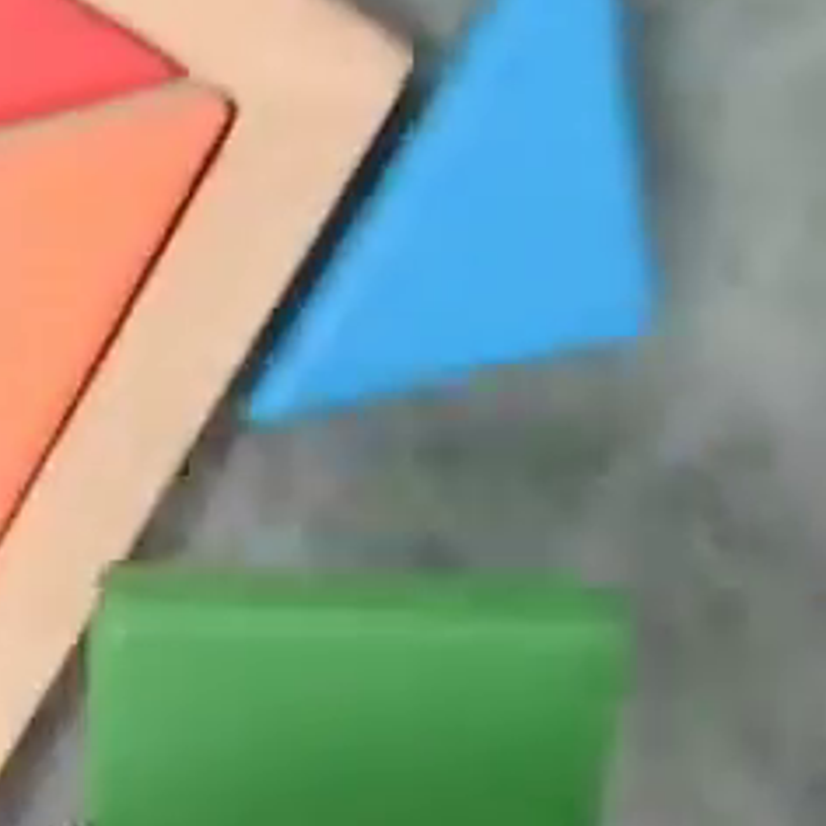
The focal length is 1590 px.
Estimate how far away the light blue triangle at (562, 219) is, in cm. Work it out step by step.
True span ≈ 2.4 cm
Edges: (411, 130), (659, 276)
Span in pixels = √((659 - 411)² + (276 - 130)²) = 288 px
Distance = focal length × true span / span in pixels = 1590 × 2.4 / 288 = 13.2 cm
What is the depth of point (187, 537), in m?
0.15
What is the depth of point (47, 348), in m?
0.13
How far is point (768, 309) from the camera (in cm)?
14.2
